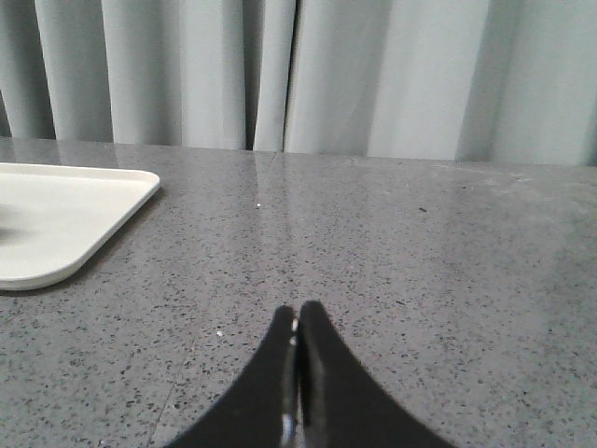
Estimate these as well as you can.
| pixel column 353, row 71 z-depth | 59.6 centimetres |
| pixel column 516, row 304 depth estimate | 29.6 centimetres |
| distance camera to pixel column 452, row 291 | 30.9 centimetres |
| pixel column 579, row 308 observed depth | 29.5 centimetres |
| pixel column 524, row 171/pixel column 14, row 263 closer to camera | pixel column 14, row 263 |
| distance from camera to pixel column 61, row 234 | 36.8 centimetres |
